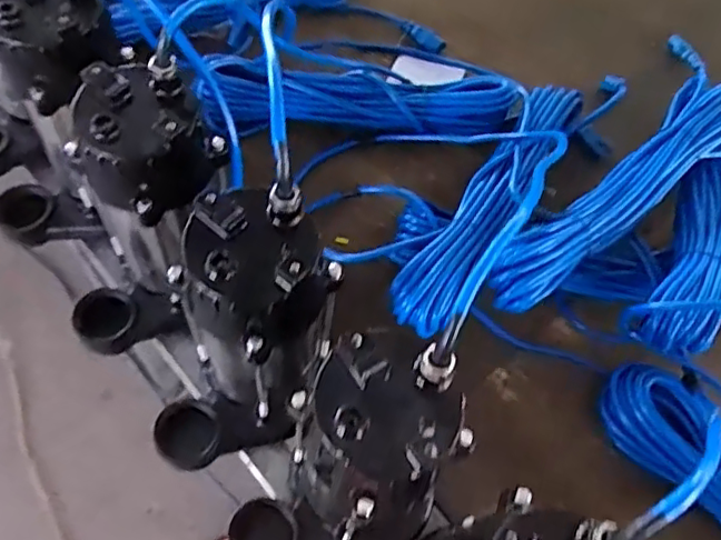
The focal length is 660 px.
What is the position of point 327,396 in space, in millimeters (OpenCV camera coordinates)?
(-18, 70, 369)

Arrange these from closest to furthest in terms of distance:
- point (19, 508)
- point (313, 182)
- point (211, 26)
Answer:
point (313, 182)
point (211, 26)
point (19, 508)

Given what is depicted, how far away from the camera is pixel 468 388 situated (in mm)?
612

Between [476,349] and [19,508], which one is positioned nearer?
[476,349]

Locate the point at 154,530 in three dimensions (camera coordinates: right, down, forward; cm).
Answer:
(-42.4, 53.6, 136.2)

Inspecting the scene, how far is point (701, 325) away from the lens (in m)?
0.551

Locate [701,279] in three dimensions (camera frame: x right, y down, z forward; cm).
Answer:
(29.7, 0.8, 57.6)

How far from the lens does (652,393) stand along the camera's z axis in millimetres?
582

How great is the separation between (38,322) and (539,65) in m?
1.178

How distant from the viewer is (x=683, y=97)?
0.685m

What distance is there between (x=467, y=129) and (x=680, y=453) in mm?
389

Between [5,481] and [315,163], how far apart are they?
105.8 centimetres

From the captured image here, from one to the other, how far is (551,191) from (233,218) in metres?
0.441

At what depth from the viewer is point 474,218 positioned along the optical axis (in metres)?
0.617

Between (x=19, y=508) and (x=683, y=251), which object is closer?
(x=683, y=251)

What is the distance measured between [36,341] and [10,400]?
0.133 m

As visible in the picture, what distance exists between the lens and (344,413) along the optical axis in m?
0.359

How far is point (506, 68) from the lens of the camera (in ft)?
2.994

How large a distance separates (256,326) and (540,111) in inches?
17.71

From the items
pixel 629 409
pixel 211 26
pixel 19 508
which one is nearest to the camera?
pixel 629 409

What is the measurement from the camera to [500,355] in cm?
64.1

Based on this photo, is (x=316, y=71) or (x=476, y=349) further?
(x=316, y=71)

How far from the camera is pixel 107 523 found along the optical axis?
4.408 ft
